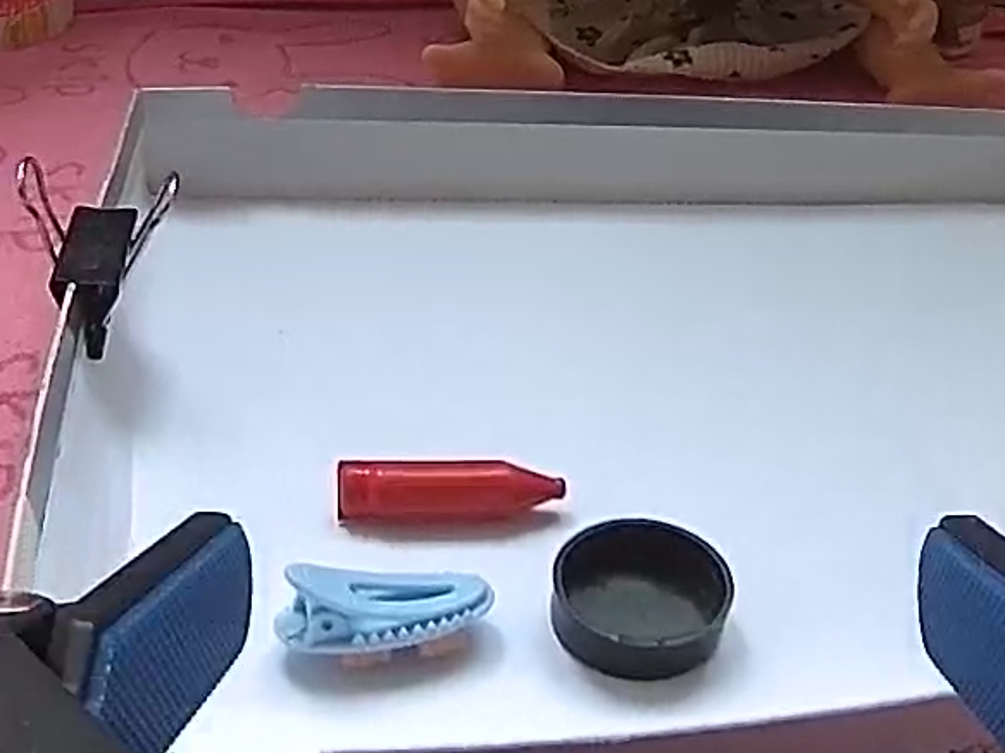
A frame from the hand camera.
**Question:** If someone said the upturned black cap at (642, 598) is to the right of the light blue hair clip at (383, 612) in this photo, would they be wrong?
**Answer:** no

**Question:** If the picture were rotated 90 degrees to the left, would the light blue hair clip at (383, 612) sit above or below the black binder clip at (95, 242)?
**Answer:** above

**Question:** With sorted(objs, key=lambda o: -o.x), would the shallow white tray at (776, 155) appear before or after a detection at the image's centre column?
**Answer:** before

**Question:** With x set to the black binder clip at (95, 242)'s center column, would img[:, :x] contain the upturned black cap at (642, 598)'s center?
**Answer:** no

